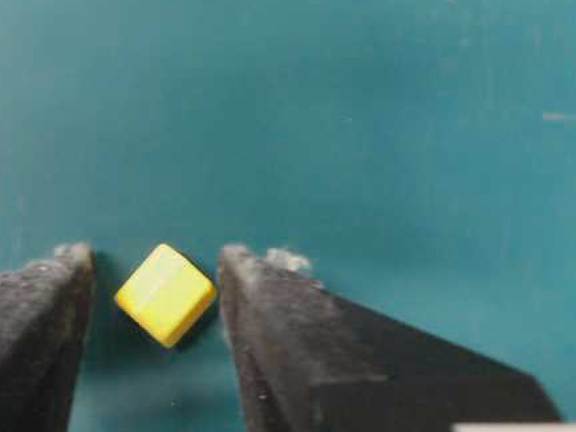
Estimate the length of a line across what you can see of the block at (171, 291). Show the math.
Actual span ≈ 1.4 cm
Edge pixels: (140, 329), (196, 264)
Span in pixels = √((196 - 140)² + (329 - 264)²) = 86 px
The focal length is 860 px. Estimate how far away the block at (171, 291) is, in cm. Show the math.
Distance from the camera = focal length × actual span / span in pixels = 860 × 1.4 / 86 = 14.0 cm
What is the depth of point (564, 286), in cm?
17.7
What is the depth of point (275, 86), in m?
0.16
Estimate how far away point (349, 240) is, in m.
0.17
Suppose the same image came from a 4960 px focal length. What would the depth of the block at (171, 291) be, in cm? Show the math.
Distance from the camera = focal length × actual span / span in pixels = 4960 × 1.4 / 86 = 80.7 cm
